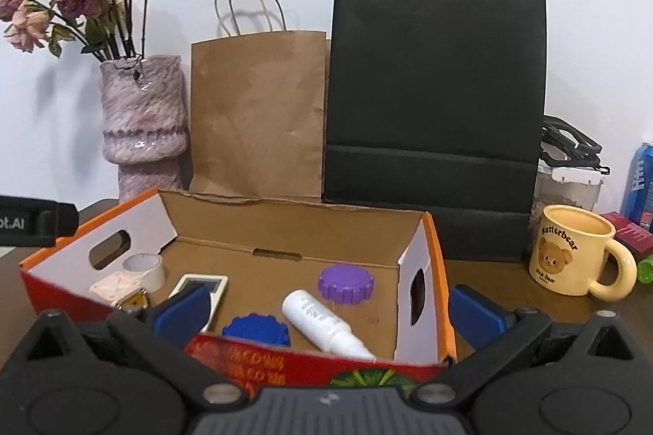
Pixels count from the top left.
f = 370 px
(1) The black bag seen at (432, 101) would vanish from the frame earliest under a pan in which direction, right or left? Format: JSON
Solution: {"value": "left"}
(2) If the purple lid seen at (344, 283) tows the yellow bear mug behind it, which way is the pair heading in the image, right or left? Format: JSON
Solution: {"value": "left"}
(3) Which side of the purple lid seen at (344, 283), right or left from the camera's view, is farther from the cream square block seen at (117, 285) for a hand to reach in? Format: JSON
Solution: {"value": "right"}
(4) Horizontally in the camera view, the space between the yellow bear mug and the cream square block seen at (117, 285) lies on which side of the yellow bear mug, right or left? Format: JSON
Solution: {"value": "left"}
